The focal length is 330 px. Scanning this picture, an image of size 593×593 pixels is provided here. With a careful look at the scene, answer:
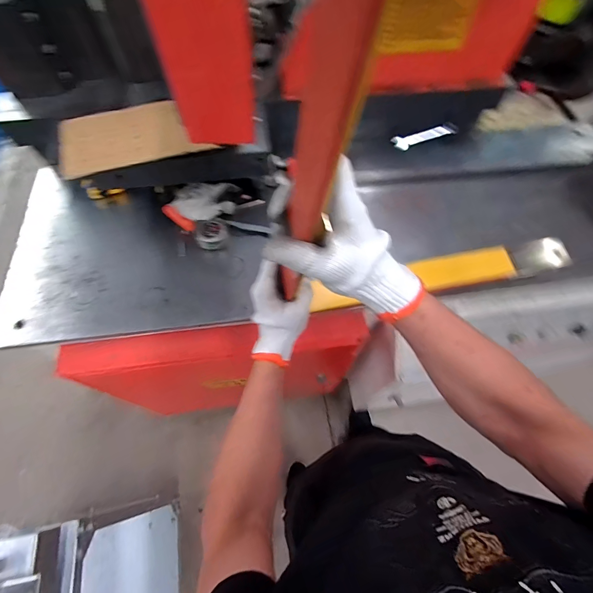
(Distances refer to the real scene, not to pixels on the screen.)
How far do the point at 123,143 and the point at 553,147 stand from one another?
3.778ft

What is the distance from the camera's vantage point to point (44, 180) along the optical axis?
0.798 m

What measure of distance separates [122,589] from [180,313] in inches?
41.27

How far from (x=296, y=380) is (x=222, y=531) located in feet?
3.575

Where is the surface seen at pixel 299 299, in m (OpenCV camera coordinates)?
(0.004, 0.004, 0.422)

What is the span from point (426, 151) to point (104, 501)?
1.551m

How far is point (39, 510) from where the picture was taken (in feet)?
3.362

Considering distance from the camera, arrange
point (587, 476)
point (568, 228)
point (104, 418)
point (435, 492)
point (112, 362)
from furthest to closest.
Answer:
point (104, 418) → point (568, 228) → point (112, 362) → point (435, 492) → point (587, 476)

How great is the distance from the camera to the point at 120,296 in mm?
640

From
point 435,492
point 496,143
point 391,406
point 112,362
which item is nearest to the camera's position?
point 435,492

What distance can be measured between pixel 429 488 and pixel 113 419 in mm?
1438

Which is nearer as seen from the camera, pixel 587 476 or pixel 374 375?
pixel 587 476

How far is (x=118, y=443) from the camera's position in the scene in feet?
4.246

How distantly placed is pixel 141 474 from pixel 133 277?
0.998 meters

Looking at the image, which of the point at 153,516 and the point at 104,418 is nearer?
the point at 153,516

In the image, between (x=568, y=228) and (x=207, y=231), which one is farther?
(x=568, y=228)

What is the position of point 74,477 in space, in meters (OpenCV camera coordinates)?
(-0.777, 0.634, 1.146)

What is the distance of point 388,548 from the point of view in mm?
262

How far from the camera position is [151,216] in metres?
0.740

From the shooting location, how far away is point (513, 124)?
97.6 centimetres

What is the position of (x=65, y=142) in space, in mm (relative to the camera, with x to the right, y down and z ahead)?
(-453, -302, 641)

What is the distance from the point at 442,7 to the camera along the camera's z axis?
2.042 ft

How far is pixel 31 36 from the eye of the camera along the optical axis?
644 mm
